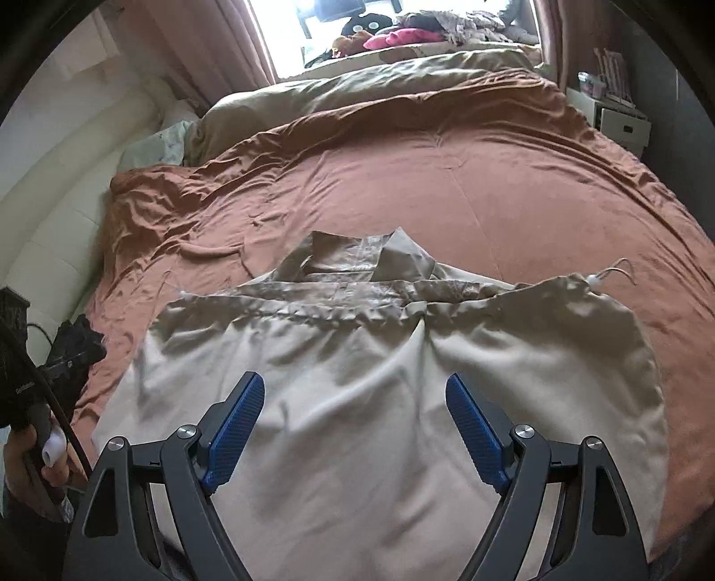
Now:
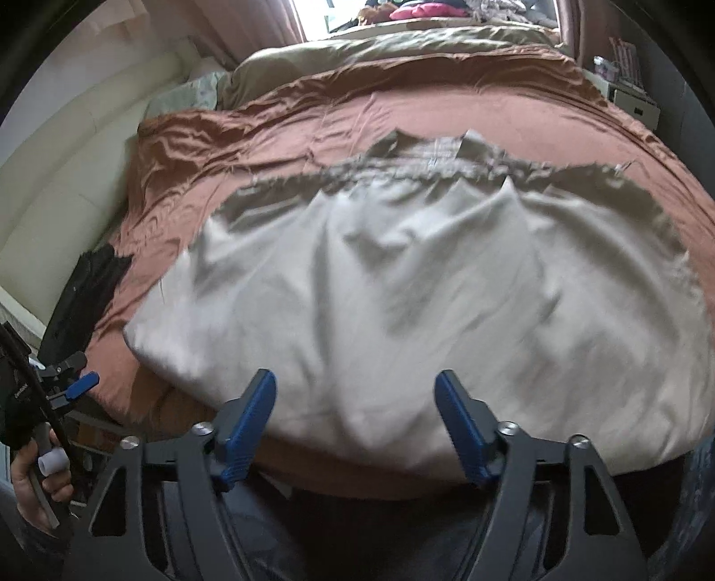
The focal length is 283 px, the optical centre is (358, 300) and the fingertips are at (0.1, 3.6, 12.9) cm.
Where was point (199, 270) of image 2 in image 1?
[140, 393]
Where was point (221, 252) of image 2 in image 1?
[154, 380]
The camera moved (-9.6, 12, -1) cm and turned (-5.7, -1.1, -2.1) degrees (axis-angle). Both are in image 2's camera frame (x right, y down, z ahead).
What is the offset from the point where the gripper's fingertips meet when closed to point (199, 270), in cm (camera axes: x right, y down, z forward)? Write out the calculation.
In image 1: (140, 393)
Lens distortion: too large to triangulate
Depth by eye: about 28.9 cm
Right of the camera: about -18.4 cm
Down from the camera: about -3.5 cm
Offset = (right, down, depth) - fingertips = (-18.4, -3.5, 28.9) - (0.1, 3.6, 12.9) = (-18.5, -7.1, 16.0) cm
Between the fingers? no
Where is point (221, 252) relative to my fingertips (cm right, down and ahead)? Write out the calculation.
In image 1: (154, 380)
Lens distortion: too large to triangulate
Depth by eye: about 29.4 cm
Right of the camera: about -15.7 cm
Down from the camera: about -5.5 cm
Offset = (right, down, depth) - fingertips = (-15.7, -5.5, 29.4) - (0.1, 3.6, 12.9) = (-15.8, -9.1, 16.5) cm
Between the fingers? no
